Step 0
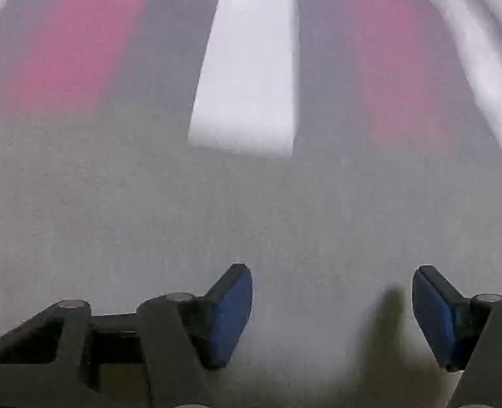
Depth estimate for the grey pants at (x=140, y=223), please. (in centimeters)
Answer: about 18.7 cm
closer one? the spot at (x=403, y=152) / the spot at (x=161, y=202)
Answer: the spot at (x=161, y=202)
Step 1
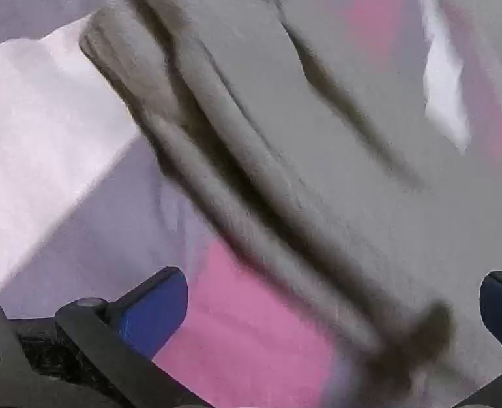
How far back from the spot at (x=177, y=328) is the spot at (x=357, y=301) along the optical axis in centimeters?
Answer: about 4.0 cm
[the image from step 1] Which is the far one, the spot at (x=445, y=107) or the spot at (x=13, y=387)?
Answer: the spot at (x=445, y=107)
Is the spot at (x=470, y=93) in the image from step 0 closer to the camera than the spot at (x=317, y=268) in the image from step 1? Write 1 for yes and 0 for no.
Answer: 0
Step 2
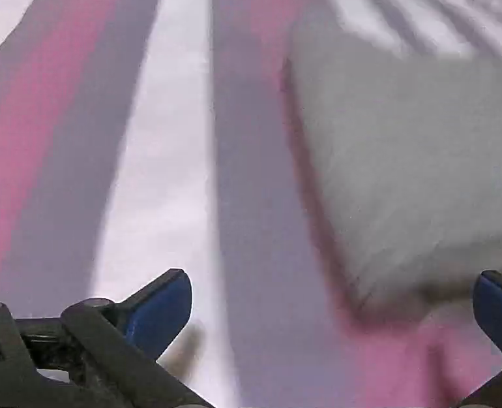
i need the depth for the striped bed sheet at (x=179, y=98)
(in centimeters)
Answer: about 34.2 cm
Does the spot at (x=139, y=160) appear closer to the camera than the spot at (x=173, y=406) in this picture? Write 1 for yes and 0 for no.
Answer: 0
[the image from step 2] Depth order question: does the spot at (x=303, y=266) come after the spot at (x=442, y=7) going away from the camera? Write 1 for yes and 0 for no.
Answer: 0
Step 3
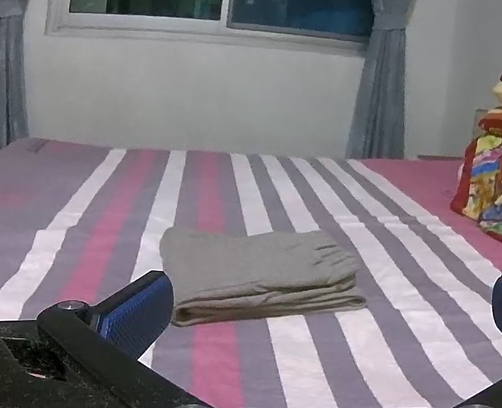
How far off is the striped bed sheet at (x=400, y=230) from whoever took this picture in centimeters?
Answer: about 105.9 cm
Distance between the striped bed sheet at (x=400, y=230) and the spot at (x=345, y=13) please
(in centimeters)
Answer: about 166.5 cm
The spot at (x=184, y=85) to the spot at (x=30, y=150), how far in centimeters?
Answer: about 99.5 cm
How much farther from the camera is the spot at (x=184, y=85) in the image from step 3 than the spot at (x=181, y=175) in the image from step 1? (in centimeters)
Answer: 212.2 cm
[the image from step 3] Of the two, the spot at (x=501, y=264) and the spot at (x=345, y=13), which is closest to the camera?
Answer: the spot at (x=501, y=264)
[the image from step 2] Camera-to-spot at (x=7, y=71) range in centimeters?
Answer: about 34.5 cm
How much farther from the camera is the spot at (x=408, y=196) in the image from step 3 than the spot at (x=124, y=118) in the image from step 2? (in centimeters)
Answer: 103.7 cm
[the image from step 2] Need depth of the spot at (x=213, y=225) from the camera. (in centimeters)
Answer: about 24.9 cm
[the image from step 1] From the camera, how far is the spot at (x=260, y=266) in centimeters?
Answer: about 16.1 cm
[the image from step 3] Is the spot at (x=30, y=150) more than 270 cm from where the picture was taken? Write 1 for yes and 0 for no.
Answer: 0
